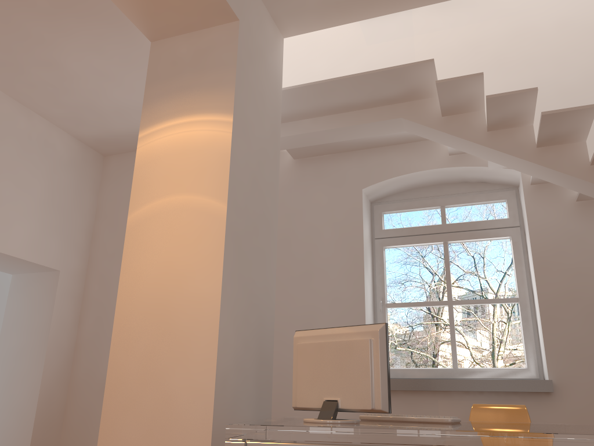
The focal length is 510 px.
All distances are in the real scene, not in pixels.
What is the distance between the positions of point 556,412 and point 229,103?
9.87 ft

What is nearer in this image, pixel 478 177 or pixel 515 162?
pixel 515 162

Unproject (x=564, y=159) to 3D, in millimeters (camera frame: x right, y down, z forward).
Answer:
(1774, -421, 3408)

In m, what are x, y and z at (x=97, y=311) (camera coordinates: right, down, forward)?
(-2.01, 0.89, 5.16)

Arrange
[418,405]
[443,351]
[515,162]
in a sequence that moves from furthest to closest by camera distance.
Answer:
1. [443,351]
2. [418,405]
3. [515,162]

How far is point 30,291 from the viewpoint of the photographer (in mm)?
5084

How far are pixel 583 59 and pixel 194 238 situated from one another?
3.60m

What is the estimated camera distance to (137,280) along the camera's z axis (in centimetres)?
276

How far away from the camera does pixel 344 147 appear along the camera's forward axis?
15.3 feet

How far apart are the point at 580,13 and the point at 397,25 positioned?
1574 millimetres

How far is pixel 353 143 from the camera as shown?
4598 millimetres

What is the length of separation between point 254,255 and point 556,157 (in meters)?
2.12

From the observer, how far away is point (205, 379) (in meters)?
2.44

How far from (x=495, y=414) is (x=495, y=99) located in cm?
200

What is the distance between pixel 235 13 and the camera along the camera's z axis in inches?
120

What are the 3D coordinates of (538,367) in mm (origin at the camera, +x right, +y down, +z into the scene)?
(1857, 1115, 3963)

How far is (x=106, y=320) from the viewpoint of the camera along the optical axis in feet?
16.7

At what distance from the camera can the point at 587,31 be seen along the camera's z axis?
4.32 meters

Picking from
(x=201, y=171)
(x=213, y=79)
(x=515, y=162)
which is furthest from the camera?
(x=515, y=162)

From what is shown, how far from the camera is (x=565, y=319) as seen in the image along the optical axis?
12.2 ft

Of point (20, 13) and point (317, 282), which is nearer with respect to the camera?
point (20, 13)

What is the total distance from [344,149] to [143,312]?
2631 mm

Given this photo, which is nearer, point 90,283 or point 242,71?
point 242,71
